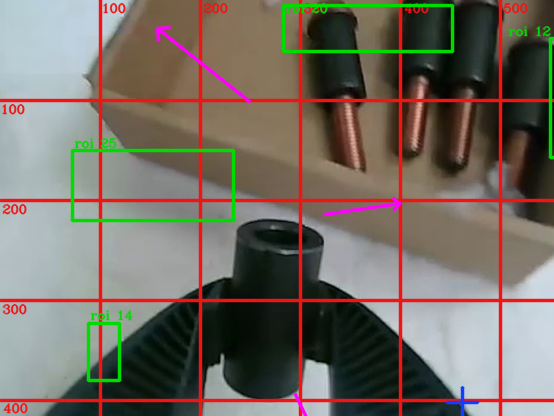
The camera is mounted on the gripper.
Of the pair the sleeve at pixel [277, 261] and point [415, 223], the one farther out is point [415, 223].
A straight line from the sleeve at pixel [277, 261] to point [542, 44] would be 13.7 cm long.
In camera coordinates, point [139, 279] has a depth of 20.1 cm.
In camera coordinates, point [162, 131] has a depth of 17.7 cm.
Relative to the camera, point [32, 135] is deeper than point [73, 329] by 3.2 cm.
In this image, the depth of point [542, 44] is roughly 18.5 cm.
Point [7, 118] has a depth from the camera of 23.2 cm.
